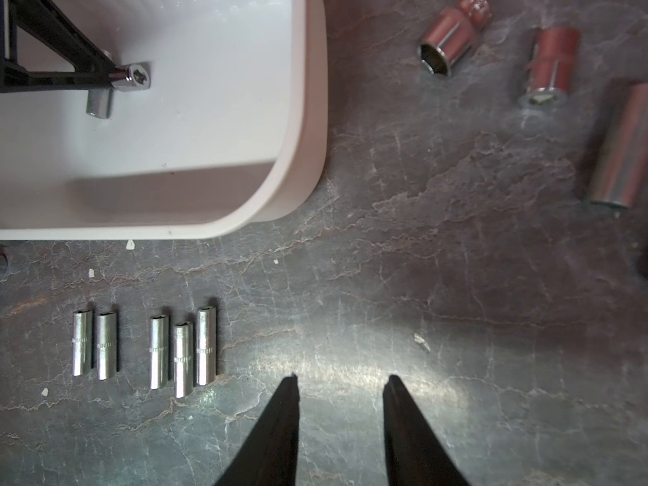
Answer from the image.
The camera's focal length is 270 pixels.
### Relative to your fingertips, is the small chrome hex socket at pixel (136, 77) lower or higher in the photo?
Higher

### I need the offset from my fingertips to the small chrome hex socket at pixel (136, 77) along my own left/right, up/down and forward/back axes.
Left: 14.9 centimeters, up: 9.7 centimeters, forward: 16.4 centimeters

